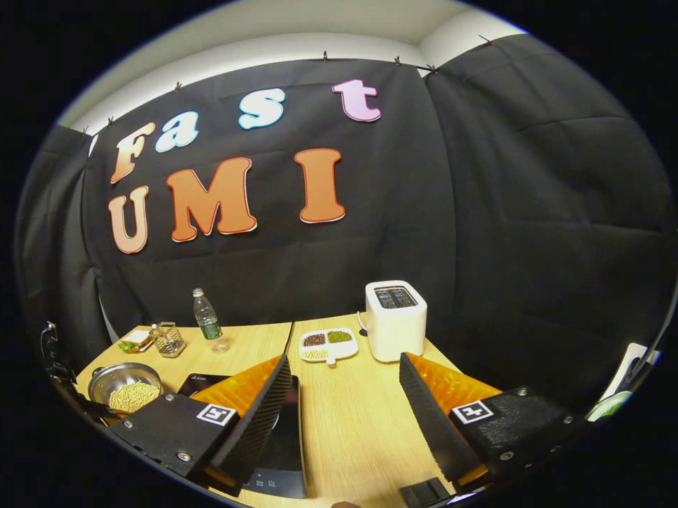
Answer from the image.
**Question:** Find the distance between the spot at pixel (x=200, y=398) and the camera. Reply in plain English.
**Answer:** That's 7.4 cm.

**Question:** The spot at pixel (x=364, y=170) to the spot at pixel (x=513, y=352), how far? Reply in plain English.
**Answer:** About 102.2 cm.

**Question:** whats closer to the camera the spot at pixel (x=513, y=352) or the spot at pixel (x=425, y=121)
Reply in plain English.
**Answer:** It looks like the spot at pixel (x=513, y=352) is nearer.

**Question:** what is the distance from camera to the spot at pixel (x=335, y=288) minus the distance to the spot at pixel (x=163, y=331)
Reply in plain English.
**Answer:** About 37.5 cm further away.

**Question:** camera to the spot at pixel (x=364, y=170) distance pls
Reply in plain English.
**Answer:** Maybe 82.7 cm.

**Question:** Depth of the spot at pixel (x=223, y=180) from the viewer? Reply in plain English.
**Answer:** 72.3 cm.

